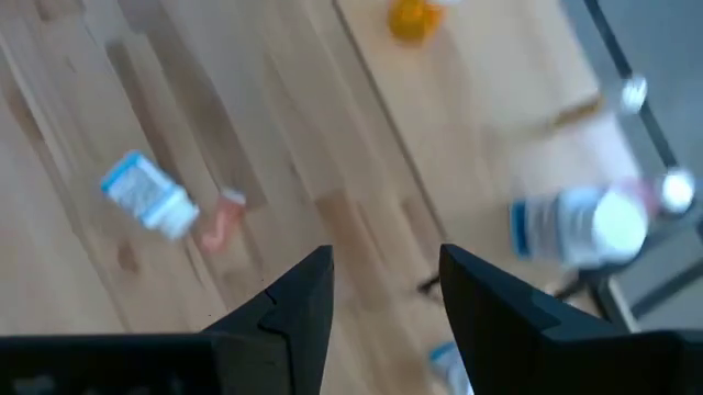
Query: Which horizontal direction does the orange bottle at [415, 15] take toward the small white bottle at [137, 185] in this image, right or left?
Result: left
Query: Direction in the image for moving the orange bottle at [415, 15] to the small white bottle at [137, 185]? Answer up or down.
Result: down
Query: Can you tell me whether moving the gripper 100 millimetres forward would leave its fingertips short of the orange bottle at [415, 15]?
Result: yes
Query: do the fingertips overshoot the small white bottle at [137, 185] when the gripper goes 310 millimetres forward?
Result: yes
